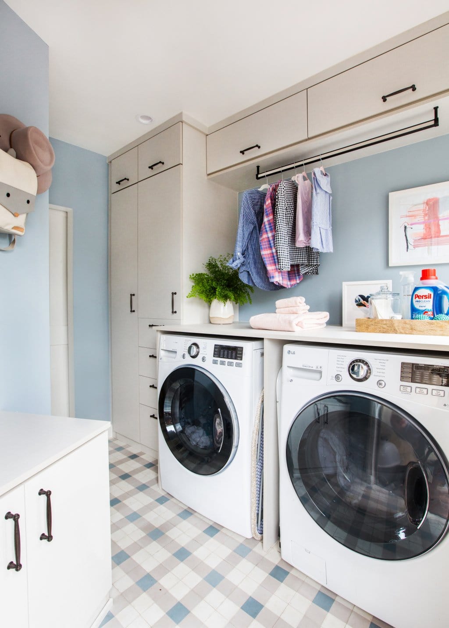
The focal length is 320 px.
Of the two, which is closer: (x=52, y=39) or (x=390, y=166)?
(x=52, y=39)

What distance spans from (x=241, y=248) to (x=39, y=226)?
117cm

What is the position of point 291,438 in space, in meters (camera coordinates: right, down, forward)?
(0.28, 0.52, 1.33)

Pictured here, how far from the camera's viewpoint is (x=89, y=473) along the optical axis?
41.3 inches

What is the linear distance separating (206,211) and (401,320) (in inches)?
60.0

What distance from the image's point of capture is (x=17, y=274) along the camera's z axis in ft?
4.62

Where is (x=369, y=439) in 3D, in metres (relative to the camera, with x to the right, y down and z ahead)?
(0.51, 0.43, 1.10)

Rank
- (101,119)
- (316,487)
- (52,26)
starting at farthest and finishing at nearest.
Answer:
(101,119)
(52,26)
(316,487)

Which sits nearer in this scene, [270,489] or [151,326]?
[270,489]

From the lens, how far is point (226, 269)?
2.20 m

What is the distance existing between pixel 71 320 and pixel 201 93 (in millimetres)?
1861

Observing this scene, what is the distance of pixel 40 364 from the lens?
1.51 meters

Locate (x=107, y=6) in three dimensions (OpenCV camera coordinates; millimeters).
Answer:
(-507, -1332, 1373)

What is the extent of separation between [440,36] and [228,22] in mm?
922

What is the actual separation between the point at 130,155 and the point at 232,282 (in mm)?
1355

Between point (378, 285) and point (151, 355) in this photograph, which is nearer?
point (378, 285)

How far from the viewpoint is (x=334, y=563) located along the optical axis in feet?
4.02

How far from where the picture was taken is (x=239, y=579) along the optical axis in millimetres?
1354

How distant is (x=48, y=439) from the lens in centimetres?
101

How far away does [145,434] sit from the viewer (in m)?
2.45

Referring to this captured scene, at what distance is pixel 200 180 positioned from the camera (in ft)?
7.40

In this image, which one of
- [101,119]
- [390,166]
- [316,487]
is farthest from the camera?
[101,119]

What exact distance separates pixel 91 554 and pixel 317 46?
2.35 meters
